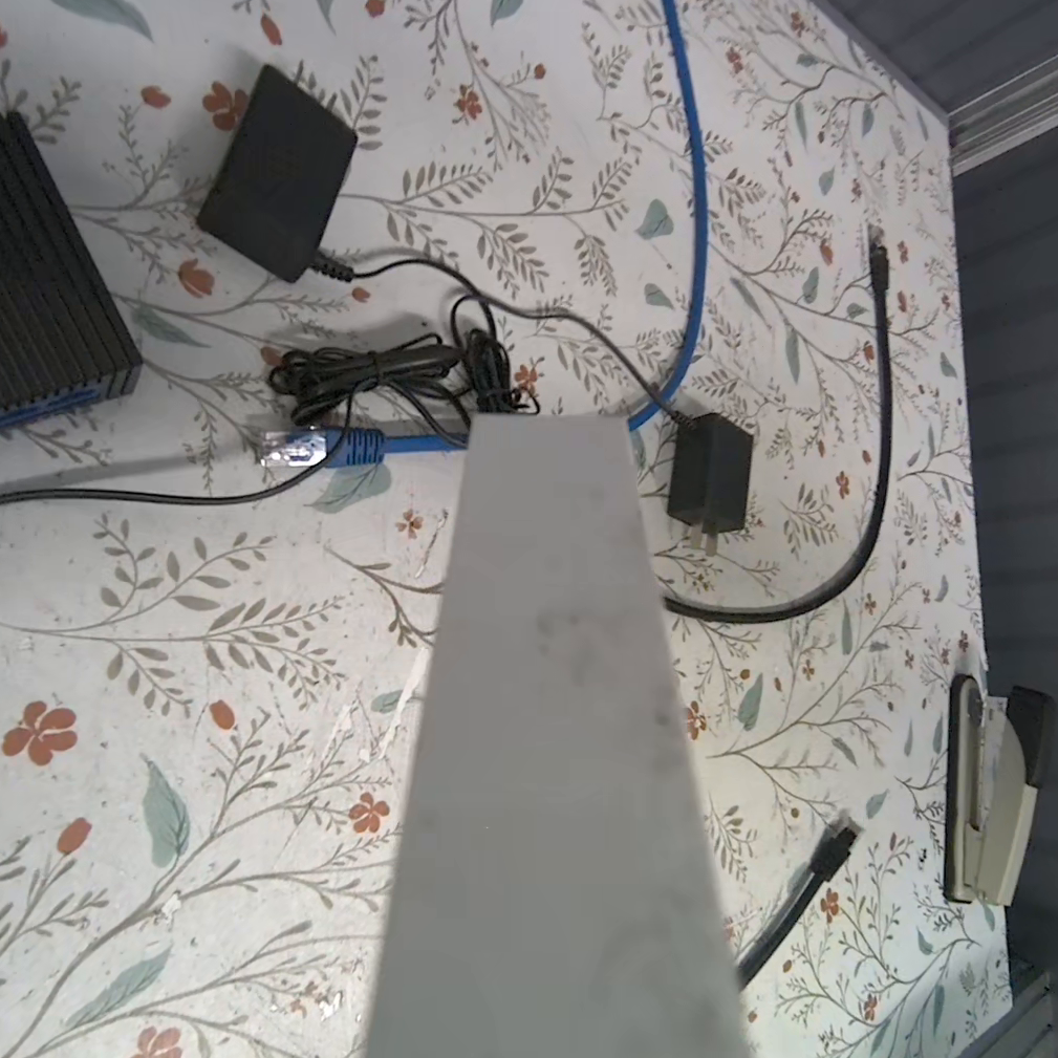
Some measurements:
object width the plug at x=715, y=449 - 4.0 cm
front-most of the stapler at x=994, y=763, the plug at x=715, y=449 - the plug
